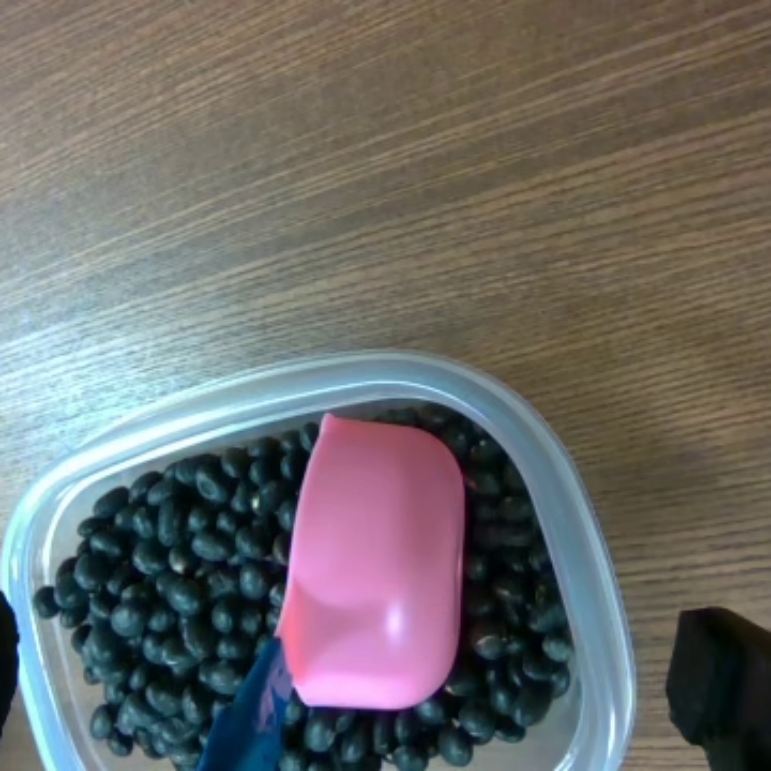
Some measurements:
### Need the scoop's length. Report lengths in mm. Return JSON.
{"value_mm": 67}

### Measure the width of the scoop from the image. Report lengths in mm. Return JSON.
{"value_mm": 42}

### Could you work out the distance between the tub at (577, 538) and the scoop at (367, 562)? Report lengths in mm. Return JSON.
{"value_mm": 46}

